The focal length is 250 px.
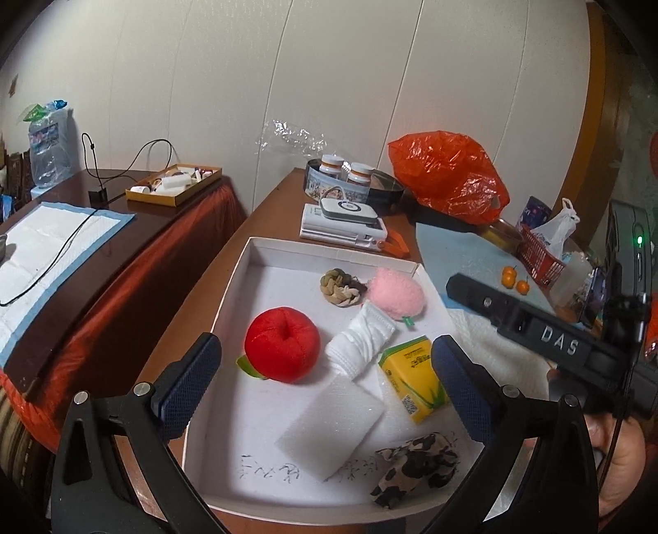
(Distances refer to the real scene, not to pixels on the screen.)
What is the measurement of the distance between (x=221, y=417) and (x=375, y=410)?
0.446 feet

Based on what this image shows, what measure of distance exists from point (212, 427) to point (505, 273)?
1.948 feet

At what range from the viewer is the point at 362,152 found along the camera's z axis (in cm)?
73.9

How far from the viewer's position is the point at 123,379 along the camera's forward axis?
322 millimetres

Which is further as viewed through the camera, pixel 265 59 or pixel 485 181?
pixel 265 59

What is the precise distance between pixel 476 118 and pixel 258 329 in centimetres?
87.6

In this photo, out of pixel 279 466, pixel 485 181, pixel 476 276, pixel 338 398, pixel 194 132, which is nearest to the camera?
pixel 279 466

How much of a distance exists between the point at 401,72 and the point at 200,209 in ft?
2.376

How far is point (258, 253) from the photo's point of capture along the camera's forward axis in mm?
336

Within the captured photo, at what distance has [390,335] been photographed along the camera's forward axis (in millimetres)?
261

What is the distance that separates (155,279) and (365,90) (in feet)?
2.485

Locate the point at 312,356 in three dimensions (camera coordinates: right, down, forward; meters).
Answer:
(-0.011, 0.075, 0.206)

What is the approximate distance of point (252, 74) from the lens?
0.607 meters

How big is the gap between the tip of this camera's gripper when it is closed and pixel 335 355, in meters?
0.098

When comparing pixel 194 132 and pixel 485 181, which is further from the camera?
pixel 194 132

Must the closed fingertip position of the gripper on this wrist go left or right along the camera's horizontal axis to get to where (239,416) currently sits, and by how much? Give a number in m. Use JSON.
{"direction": "left", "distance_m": 0.071}

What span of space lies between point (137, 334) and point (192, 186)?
436 millimetres

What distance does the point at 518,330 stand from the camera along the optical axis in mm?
94

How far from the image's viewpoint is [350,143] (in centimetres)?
72.6

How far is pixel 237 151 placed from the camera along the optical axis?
2.510 ft

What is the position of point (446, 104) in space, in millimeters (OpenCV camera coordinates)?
(381, -518, 609)

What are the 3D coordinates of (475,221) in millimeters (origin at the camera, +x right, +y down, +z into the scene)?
(372, -117, 546)

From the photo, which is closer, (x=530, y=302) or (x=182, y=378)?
(x=182, y=378)

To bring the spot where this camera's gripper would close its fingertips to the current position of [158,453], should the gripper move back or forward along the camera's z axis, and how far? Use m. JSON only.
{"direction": "back", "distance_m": 0.091}

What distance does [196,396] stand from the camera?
0.256 feet

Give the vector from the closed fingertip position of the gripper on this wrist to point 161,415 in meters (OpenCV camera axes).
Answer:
(-0.051, 0.011, -0.074)

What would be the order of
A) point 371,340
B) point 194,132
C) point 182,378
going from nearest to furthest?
point 182,378, point 371,340, point 194,132
